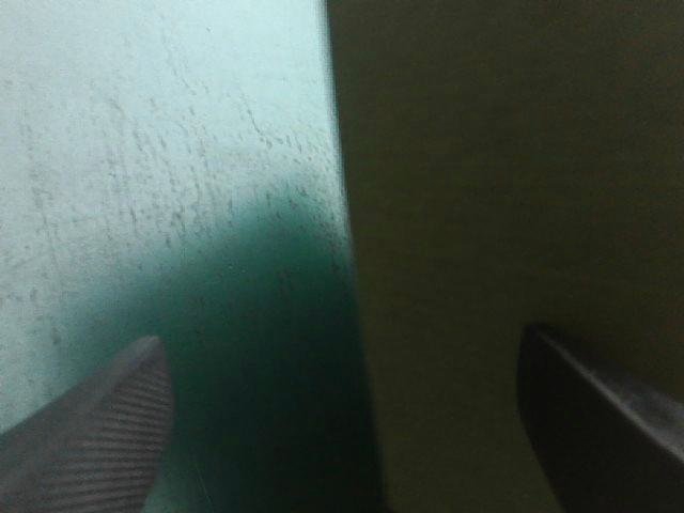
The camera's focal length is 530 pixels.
Along the viewing direction, how far away is the spot at (121, 253)?
=> 30.3 centimetres
Along the viewing direction, how far away is the spot at (102, 203)?
=> 30.7 centimetres
Along the viewing direction, how far away is the spot at (288, 346)?
=> 34.7 centimetres
Along the viewing direction, how far away is the spot at (608, 483)?
=> 8.4 centimetres
